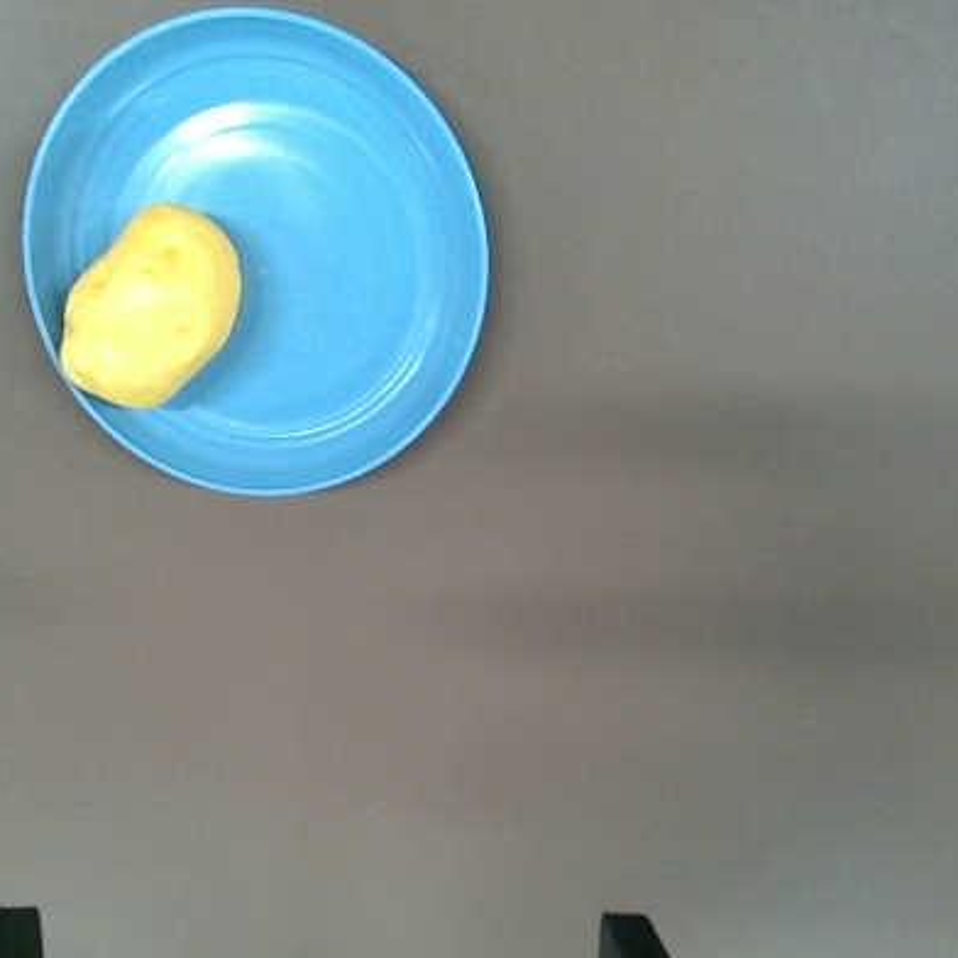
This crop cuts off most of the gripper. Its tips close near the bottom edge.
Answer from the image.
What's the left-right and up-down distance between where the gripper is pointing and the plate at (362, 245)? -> Right 0.0 cm, up 18.2 cm.
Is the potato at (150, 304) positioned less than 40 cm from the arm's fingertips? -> Yes.
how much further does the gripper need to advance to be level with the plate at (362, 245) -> 27.9 cm.
